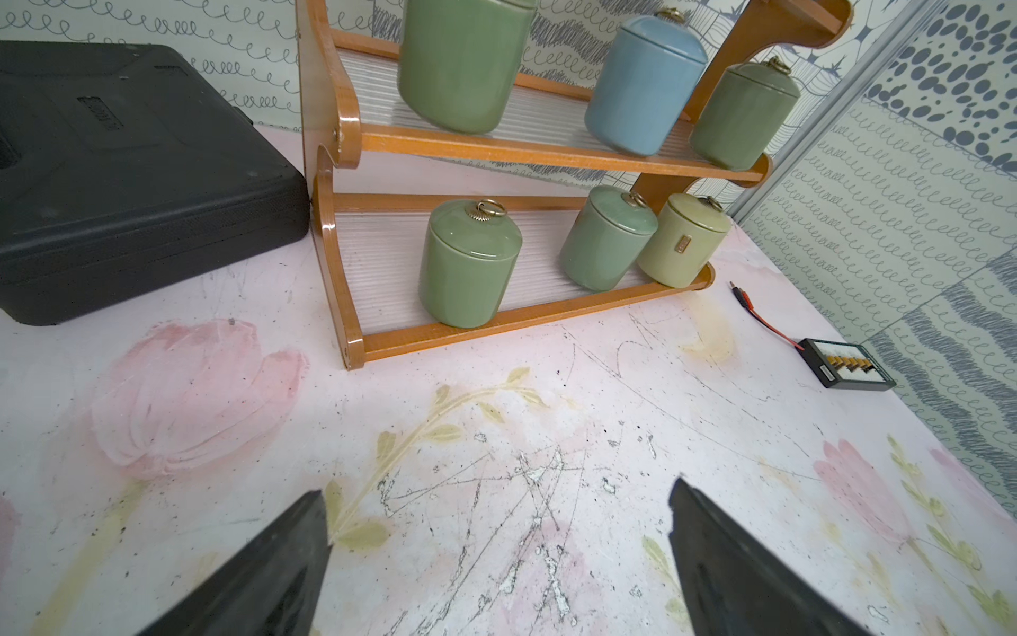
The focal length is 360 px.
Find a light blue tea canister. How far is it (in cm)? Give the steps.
Pixel: (654, 64)
Endpoints: (606, 58), (687, 101)
Apparent size = √((687 − 606)² + (101 − 58)²) = 92 px
True size ≈ 7.2 cm
Depth = focal length × true size / apparent size = 360 × 7.2 / 92 = 28.2 cm
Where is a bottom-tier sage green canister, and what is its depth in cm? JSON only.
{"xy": [694, 221], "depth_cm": 41.0}
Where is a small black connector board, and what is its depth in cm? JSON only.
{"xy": [842, 363], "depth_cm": 50.6}
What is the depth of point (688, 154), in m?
0.40
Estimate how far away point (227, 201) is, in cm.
26.2
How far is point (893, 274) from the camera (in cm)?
60.3
